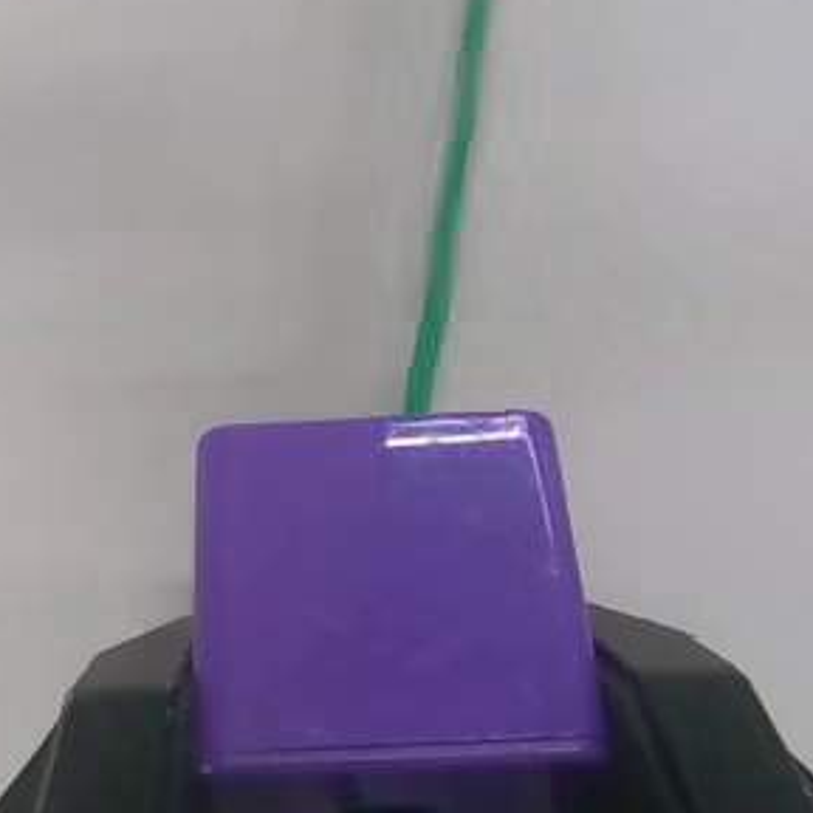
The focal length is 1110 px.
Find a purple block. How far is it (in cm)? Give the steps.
Pixel: (396, 613)
Edge pixels: (195, 648), (589, 631)
Apparent size = sqrt((589 - 195)^2 + (648 - 631)^2) = 394 px
Actual size: about 2.8 cm
Distance from the camera = focal length * actual size / apparent size = 1110 * 2.8 / 394 = 7.9 cm
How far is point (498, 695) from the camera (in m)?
0.076
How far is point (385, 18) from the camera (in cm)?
14.3
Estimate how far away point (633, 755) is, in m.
0.071
